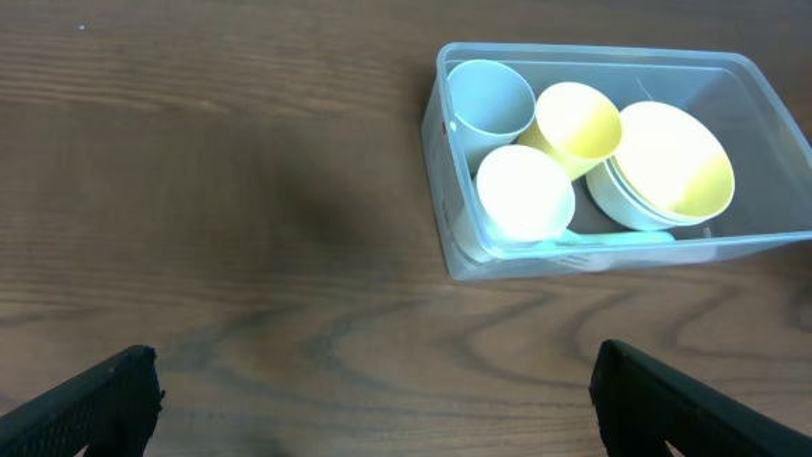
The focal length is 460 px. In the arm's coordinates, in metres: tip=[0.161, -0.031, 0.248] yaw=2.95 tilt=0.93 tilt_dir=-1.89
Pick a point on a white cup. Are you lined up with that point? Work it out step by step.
White cup: pixel (492, 97)
Spot straight below the gripper: (301, 412)
Offset right in the picture ≈ 0.142 m
Offset up in the picture ≈ 0.250 m
Picture right, in the arm's axes = (cos(yaw), sin(yaw)) = (cos(2.95), sin(2.95)) = (-0.982, 0.190)
Picture up, in the arm's axes = (-sin(yaw), cos(yaw)) = (-0.190, -0.982)
Move = offset right × picture right + offset up × picture up = 0.142 × (-0.982, 0.190) + 0.250 × (-0.190, -0.982) = (-0.187, -0.219) m
Target = tip + move = (0.161, -0.031) + (-0.187, -0.219) = (-0.026, -0.250) m
Length of the move = √((-0.187)² + (-0.219)²) = 0.288 m
Lined up (within 0.02 m)? 0.288 ≥ 0.02, so no
